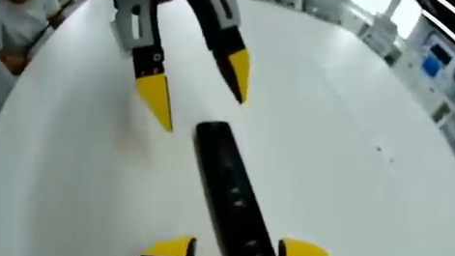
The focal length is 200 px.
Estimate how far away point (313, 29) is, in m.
0.592
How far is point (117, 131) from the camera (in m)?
0.198
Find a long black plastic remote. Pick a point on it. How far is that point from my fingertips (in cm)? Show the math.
Where the fingertips would meet: pixel (251, 221), depth ≈ 12.8 cm
Long black plastic remote: pixel (242, 234), depth ≈ 15.7 cm
Ahead = object depth − fingertip depth = 15.7 − 12.8 = 2.9 cm
Right of the fingertips ≈ -0.4 cm
Down from the fingertips ≈ 2.5 cm
Straight-line distance = √(ahead² + right² + down²) = √(2.9² + (-0.4)² + 2.5²) = 3.8 cm
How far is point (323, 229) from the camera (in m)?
0.190
